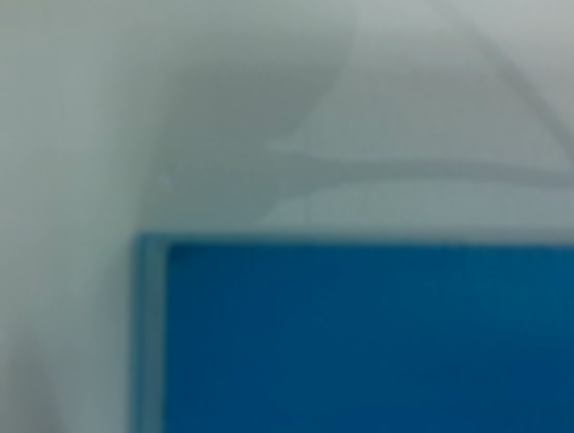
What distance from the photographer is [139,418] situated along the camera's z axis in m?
0.141

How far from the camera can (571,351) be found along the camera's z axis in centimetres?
13.3

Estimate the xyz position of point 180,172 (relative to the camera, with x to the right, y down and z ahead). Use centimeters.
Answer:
(-1.3, -0.5, 15.2)

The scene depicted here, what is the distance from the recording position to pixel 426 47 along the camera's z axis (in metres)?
0.159

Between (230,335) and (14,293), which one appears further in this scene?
(14,293)

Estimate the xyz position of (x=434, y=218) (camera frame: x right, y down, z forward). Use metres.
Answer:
(0.018, 0.000, 0.160)

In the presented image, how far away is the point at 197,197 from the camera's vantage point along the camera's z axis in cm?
15.3

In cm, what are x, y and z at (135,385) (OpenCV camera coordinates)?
(-1.7, 1.9, 14.6)

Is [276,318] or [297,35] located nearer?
[276,318]

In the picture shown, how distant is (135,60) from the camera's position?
0.494 feet

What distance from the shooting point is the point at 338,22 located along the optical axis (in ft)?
0.512

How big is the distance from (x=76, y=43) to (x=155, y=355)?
42 mm

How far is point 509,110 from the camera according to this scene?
0.529 ft

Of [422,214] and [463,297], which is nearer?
[463,297]

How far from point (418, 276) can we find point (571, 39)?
49 mm

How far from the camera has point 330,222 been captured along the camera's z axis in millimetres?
157

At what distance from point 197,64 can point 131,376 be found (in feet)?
0.125

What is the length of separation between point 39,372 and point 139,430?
1.6 cm

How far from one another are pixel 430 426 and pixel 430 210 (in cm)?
3.7

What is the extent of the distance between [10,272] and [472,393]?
0.179ft

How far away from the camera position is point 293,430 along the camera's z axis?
0.127m
